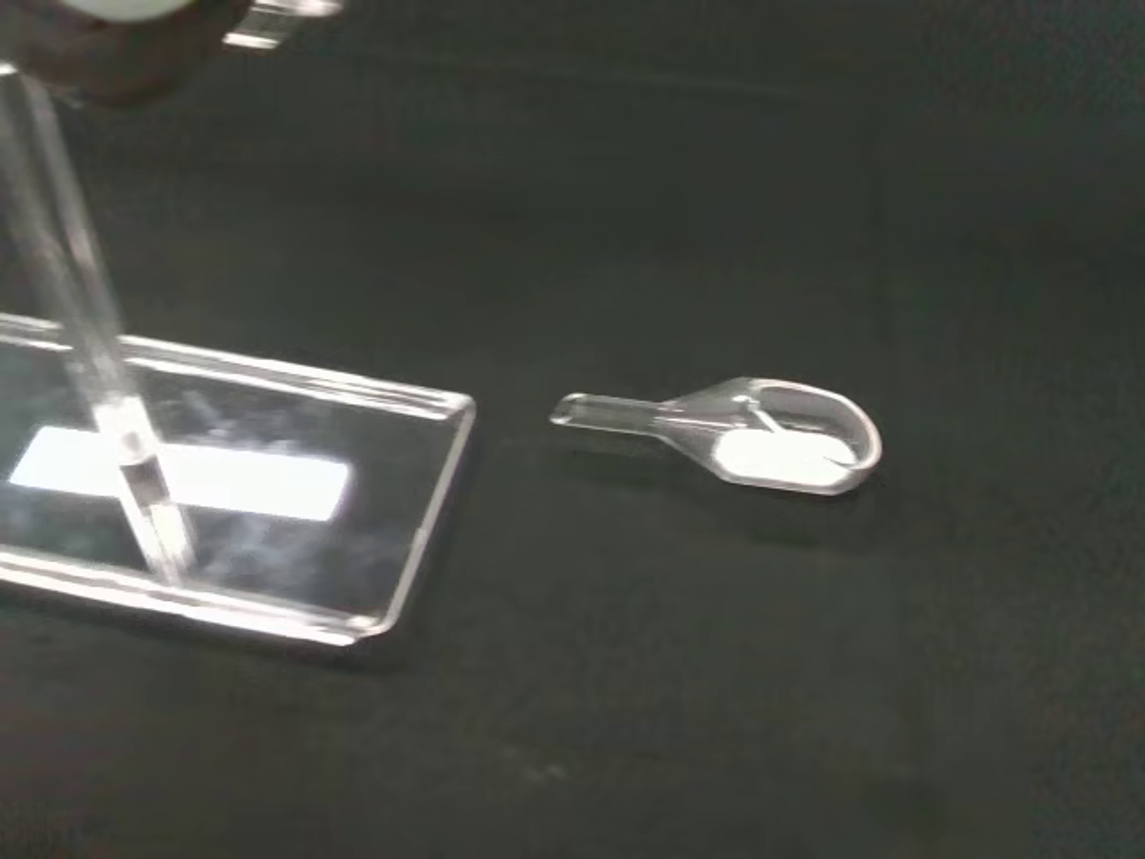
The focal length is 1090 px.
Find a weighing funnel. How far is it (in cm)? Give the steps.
Location: (770, 435)
Endpoints: (557, 405), (881, 448)
Span in the image = √((881 − 557)² + (448 − 405)²) = 327 px
Real span ≈ 10.9 cm
Distance from the camera = focal length × real span ÷ span in the image = 1090 × 10.9 ÷ 327 = 36.3 cm
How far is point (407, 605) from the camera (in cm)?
32.7
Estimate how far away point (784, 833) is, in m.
0.286
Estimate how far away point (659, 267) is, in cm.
44.0
